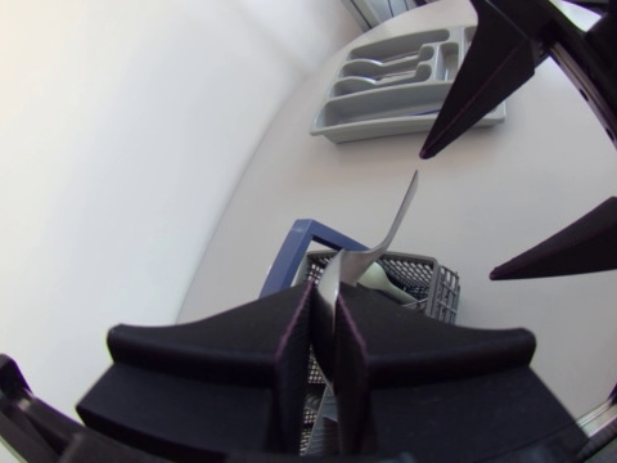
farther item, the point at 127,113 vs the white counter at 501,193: point at 127,113
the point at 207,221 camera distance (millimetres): 721
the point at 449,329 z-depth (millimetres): 47
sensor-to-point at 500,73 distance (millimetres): 85
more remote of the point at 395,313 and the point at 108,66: point at 108,66
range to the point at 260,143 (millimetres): 783
